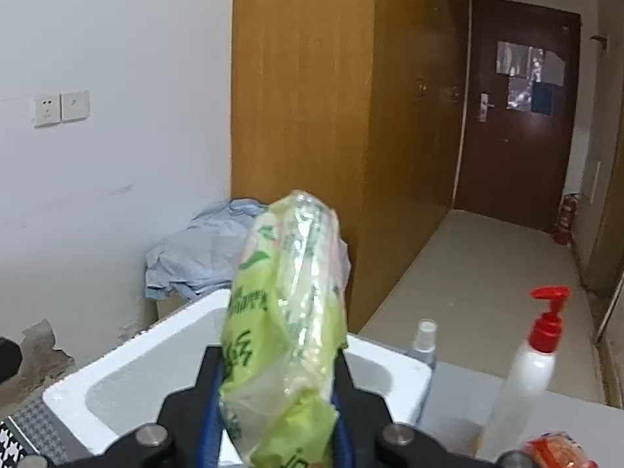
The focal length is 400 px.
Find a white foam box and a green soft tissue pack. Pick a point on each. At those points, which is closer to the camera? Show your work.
White foam box: pixel (116, 399), depth: about 23.2 cm
Green soft tissue pack: pixel (287, 334), depth: about 9.7 cm
Depths: 9.7 < 23.2
Answer: green soft tissue pack
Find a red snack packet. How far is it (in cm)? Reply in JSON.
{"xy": [563, 459], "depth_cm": 28.8}
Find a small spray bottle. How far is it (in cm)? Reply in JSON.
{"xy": [425, 340], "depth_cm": 34.3}
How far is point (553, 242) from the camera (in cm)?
287.1
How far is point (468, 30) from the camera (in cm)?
288.6
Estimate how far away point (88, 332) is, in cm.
123.7
